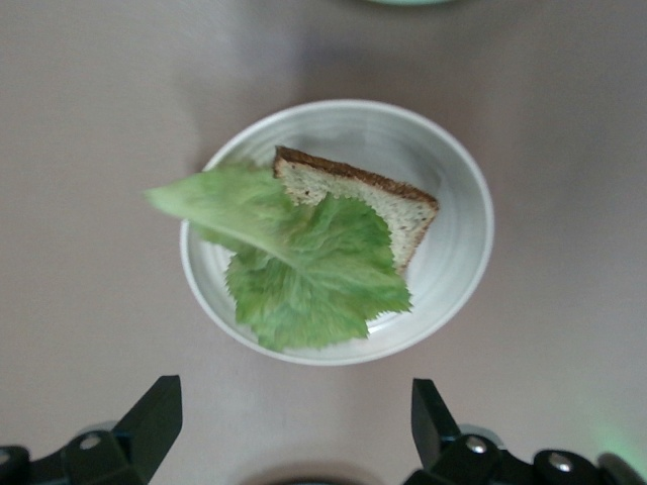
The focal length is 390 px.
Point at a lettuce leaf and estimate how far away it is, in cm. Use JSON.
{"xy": [310, 273], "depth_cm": 22.3}
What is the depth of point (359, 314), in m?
0.236
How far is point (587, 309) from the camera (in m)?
0.332
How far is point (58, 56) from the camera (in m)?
0.207
